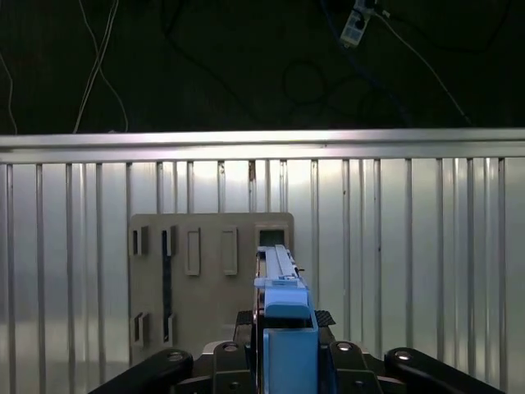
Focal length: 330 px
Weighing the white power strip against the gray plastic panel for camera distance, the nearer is the gray plastic panel.
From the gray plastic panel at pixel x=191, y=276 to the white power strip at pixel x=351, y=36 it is 1168 mm.
